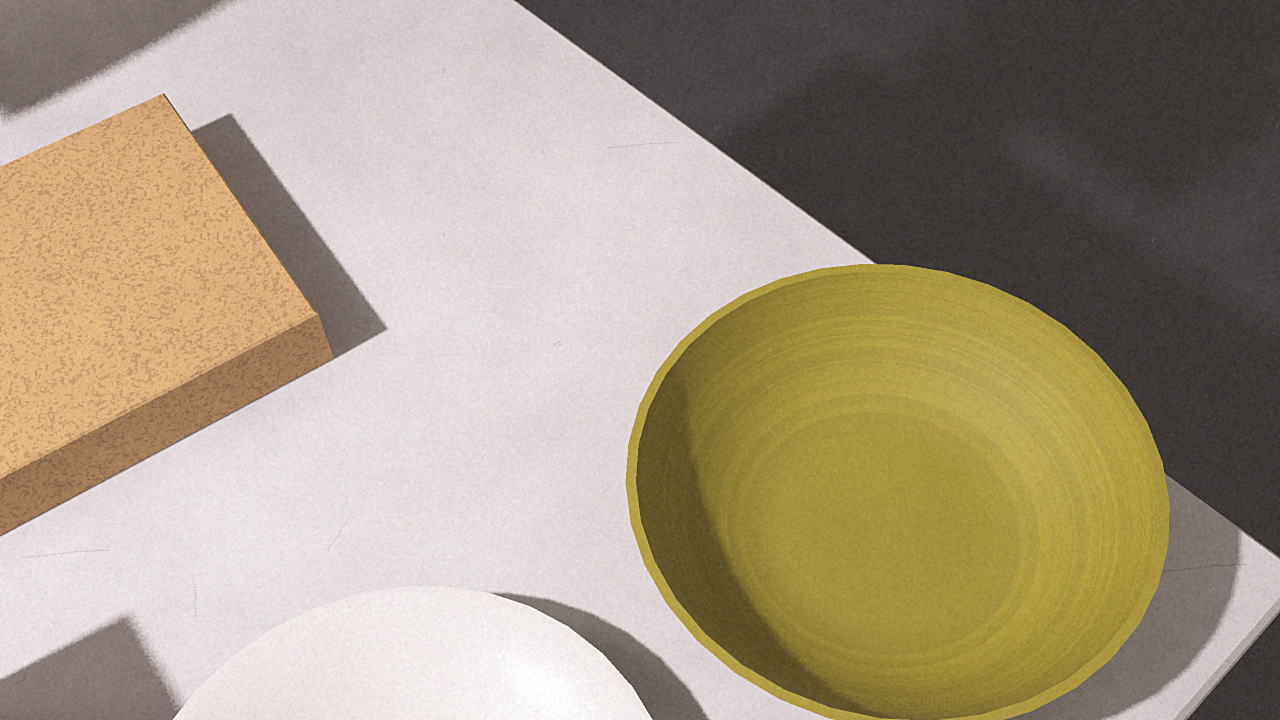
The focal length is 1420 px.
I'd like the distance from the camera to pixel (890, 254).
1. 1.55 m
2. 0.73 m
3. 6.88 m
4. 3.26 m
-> 1. 1.55 m
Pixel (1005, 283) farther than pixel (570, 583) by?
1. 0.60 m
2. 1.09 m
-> 2. 1.09 m
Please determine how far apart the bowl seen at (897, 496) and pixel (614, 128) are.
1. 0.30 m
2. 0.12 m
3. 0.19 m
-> 3. 0.19 m
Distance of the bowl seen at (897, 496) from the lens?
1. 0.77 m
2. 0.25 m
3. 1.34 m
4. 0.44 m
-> 4. 0.44 m
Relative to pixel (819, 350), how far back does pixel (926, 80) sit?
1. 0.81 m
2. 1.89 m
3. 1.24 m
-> 3. 1.24 m
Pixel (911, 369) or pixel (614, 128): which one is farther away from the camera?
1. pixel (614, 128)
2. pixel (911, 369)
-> 1. pixel (614, 128)
